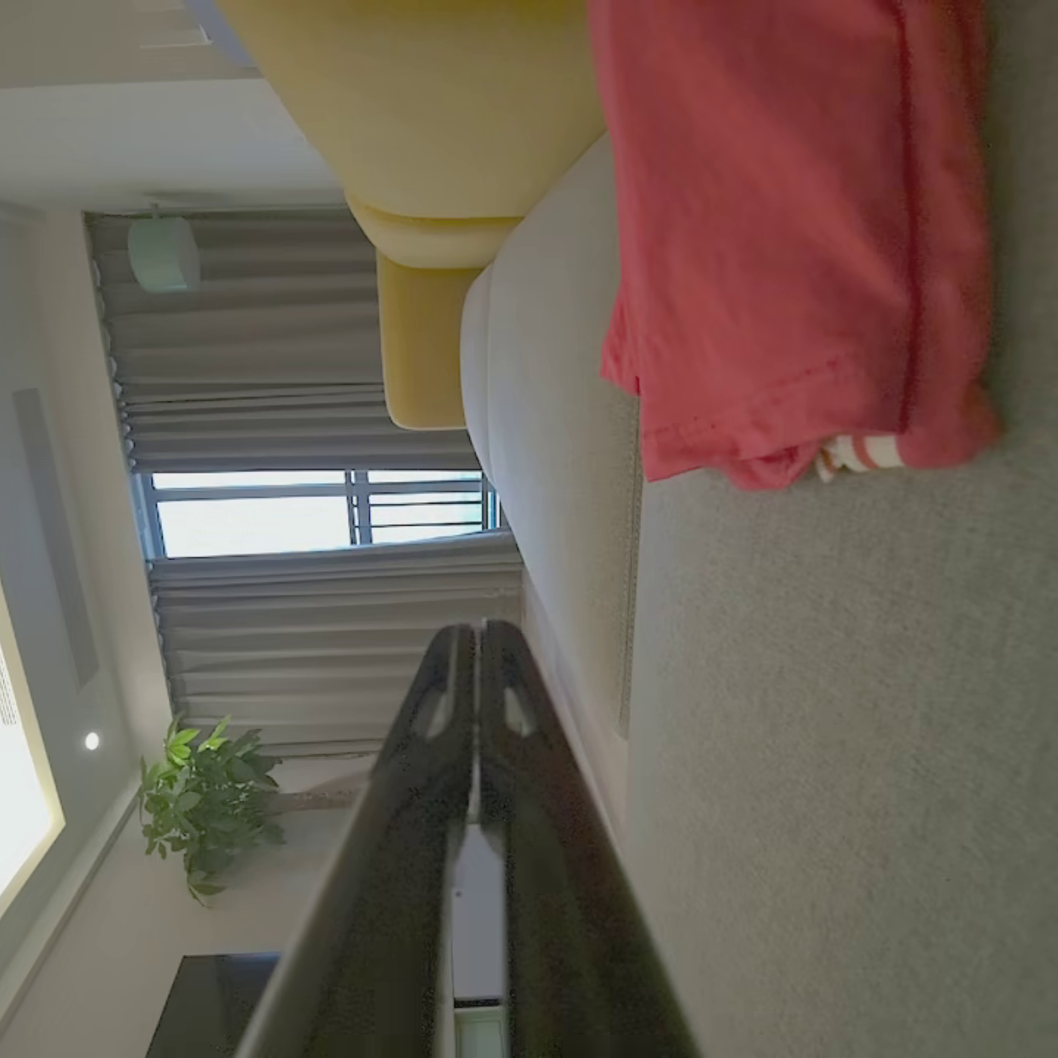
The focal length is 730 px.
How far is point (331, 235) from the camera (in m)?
3.422
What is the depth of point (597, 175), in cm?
61.8
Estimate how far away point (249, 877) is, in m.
3.492
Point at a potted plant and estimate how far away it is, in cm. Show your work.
Pixel: (204, 798)
Edge pixels: (142, 816), (272, 803)
Size in the image = √((272 − 142)² + (816 − 803)²) = 131 px
Actual size ≈ 61.1 cm
Depth = focal length × actual size / size in the image = 730 × 61.1 / 131 = 340.5 cm
